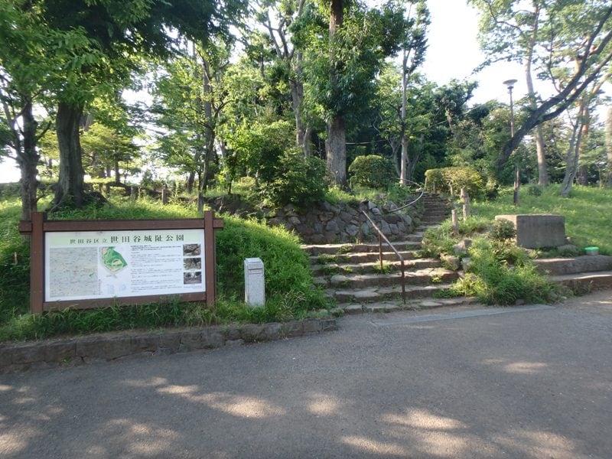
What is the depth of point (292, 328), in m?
5.176
